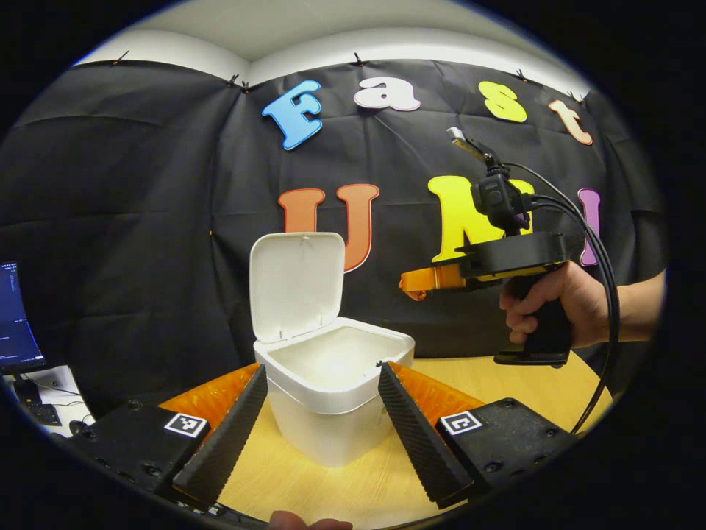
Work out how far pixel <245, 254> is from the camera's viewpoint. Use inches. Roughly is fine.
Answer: About 28 in from the camera.
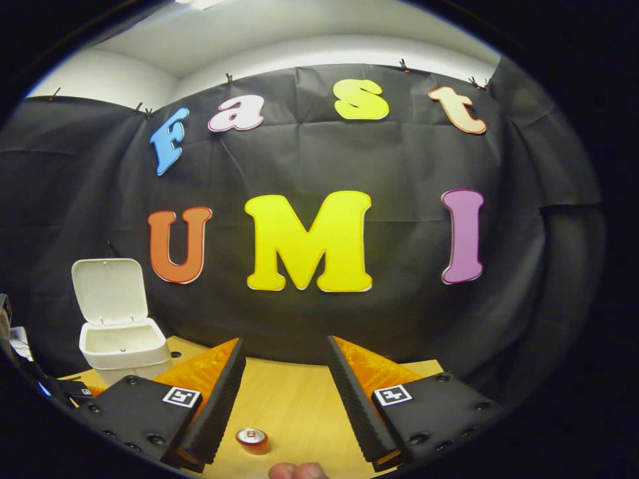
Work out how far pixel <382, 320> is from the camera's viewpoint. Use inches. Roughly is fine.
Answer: About 23 in from the camera.
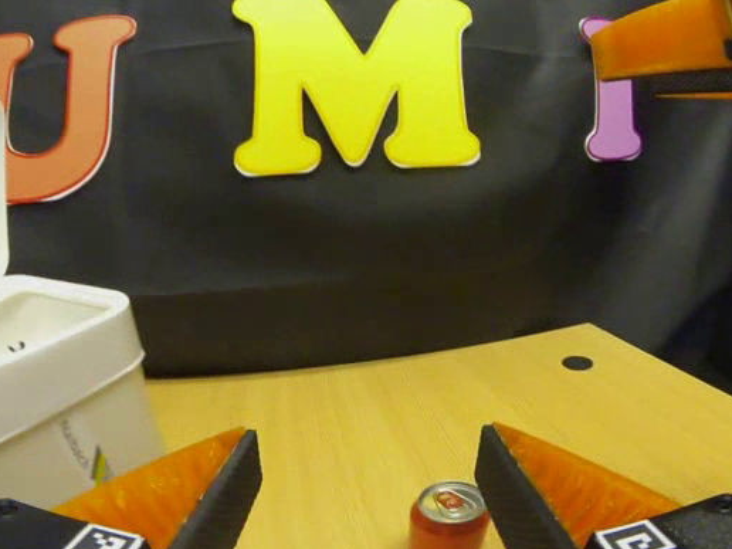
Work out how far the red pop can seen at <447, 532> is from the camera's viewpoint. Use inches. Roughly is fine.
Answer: About 11 in from the camera.
